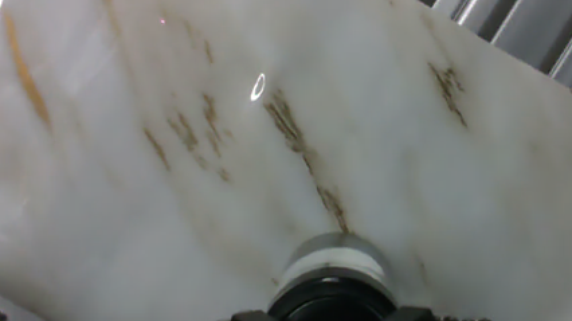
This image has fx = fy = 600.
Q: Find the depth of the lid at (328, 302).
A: 24.3 cm from the camera.
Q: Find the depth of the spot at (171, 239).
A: 36.8 cm from the camera.
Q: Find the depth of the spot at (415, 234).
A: 35.5 cm from the camera.
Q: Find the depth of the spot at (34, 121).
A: 37.1 cm from the camera.
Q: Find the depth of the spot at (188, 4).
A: 35.9 cm from the camera.
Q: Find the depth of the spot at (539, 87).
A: 34.6 cm from the camera.
